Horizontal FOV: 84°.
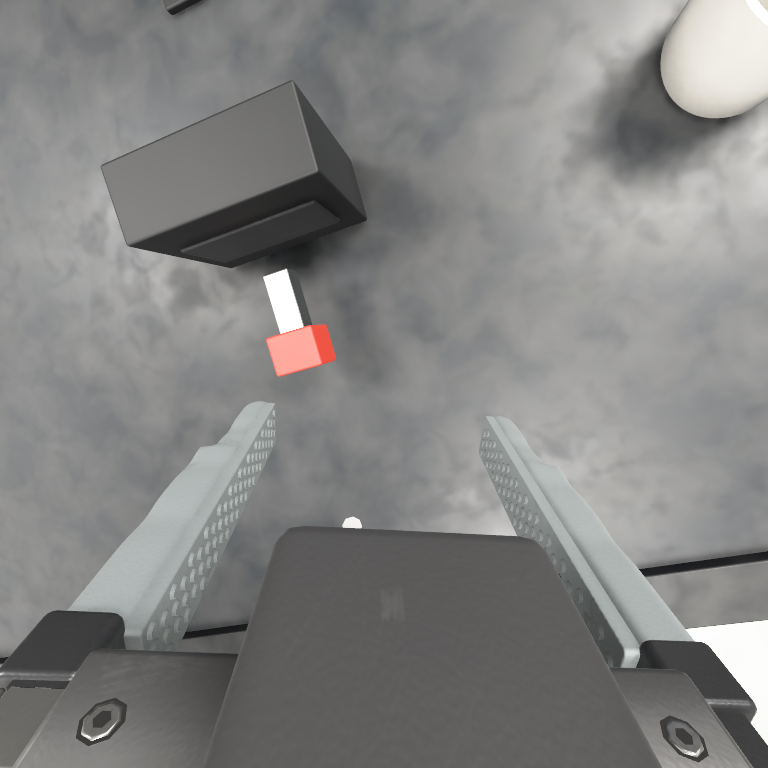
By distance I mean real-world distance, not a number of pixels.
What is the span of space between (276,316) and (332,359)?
51 mm

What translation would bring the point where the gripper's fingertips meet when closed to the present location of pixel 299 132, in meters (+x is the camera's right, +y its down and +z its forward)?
(-0.044, -0.154, 0.061)

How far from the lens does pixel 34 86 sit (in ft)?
1.258

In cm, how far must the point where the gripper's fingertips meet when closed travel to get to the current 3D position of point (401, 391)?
19.7

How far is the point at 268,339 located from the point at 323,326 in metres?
0.042

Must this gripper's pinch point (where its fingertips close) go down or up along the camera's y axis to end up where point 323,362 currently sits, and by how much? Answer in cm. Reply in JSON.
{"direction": "up", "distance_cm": 3.3}

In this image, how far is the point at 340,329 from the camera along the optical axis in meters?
0.365

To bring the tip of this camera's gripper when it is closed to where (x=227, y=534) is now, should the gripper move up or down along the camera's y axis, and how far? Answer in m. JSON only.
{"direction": "down", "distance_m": 0.022}

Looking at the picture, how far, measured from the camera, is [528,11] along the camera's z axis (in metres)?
0.304

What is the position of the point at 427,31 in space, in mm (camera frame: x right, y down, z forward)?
(33, -265, 318)

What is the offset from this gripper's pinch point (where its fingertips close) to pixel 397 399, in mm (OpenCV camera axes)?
(13, -4, 198)

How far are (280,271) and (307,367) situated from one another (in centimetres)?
7.1

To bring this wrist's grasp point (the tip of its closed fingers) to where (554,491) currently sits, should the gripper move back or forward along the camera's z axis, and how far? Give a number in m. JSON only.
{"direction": "back", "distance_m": 0.051}

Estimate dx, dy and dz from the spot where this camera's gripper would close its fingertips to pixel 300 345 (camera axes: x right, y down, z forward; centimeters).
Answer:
(-5.7, -4.5, 12.9)

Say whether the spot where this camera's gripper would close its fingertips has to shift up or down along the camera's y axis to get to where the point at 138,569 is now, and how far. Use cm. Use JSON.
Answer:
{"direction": "down", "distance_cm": 1.8}

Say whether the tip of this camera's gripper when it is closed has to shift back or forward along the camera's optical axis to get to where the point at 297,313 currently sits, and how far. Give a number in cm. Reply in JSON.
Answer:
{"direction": "forward", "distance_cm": 13.5}

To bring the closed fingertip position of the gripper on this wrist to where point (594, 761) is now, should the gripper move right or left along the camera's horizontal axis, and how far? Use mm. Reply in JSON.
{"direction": "right", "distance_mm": 16}

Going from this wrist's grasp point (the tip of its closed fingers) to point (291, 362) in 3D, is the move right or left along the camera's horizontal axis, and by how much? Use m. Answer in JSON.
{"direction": "left", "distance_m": 0.064}

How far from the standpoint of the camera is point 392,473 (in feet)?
1.235

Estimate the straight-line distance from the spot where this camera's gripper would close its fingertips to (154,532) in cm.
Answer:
9.2
